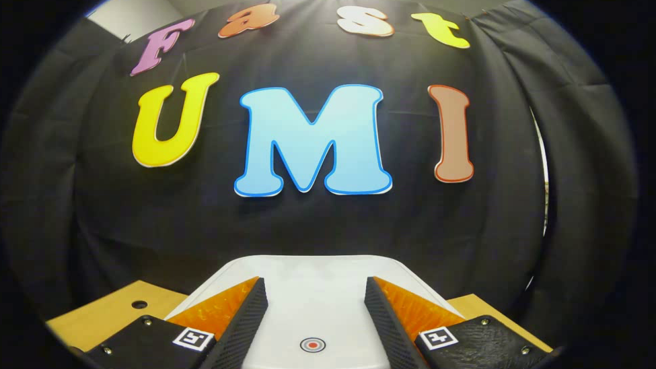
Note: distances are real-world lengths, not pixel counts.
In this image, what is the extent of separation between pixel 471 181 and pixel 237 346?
0.614 m

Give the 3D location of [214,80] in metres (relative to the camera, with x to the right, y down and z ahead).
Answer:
(-0.296, -0.324, 0.457)

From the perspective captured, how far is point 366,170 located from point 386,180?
0.049 m

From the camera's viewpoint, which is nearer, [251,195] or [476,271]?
[251,195]

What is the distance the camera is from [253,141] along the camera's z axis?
440mm

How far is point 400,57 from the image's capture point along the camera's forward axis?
0.474 meters

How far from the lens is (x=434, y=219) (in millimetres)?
486

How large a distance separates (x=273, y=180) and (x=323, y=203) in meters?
0.119

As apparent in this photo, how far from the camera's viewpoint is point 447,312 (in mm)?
86

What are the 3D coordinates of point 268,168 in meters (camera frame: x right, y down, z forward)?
(-0.123, -0.038, 0.437)

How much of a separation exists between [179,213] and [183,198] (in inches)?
1.78

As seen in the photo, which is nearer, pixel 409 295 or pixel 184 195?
pixel 409 295

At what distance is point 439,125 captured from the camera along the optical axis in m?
0.470

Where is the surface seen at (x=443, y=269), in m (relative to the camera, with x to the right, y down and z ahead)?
(0.328, 0.262, 0.494)

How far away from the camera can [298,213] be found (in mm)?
450

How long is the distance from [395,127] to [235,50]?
0.512 meters

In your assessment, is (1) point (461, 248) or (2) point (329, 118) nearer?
(2) point (329, 118)

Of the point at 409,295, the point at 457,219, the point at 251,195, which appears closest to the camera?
the point at 409,295

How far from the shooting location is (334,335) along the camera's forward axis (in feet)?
0.366

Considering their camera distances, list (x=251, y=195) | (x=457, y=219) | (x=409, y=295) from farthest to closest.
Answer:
(x=457, y=219)
(x=251, y=195)
(x=409, y=295)

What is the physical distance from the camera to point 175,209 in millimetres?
450

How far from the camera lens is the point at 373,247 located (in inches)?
18.60

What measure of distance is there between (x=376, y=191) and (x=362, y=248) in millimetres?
153
